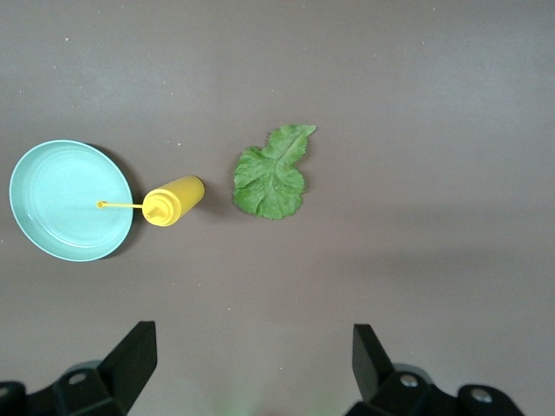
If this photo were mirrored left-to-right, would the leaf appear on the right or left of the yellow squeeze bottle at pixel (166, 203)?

left

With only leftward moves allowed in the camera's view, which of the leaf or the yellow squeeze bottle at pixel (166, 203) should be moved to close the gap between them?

the leaf

